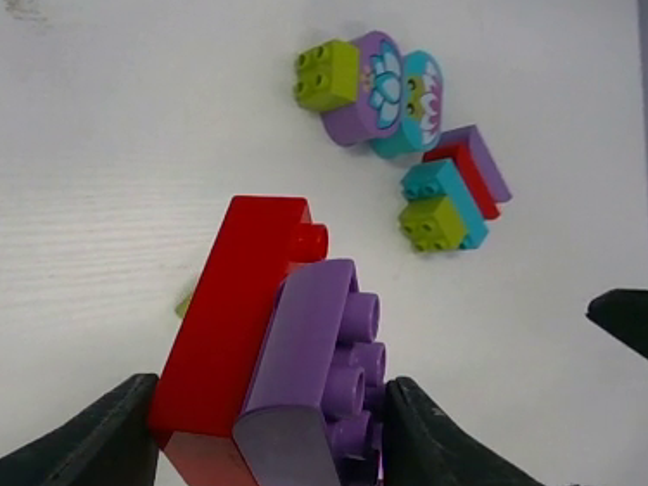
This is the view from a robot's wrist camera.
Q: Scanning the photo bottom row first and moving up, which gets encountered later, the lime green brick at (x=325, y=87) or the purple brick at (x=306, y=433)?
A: The lime green brick.
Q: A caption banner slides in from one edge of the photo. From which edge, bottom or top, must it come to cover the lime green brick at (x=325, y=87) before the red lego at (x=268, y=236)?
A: Top.
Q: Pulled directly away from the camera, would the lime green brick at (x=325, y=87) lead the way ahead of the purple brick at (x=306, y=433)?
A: Yes.
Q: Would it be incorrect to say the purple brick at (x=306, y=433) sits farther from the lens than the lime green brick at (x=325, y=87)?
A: Yes.
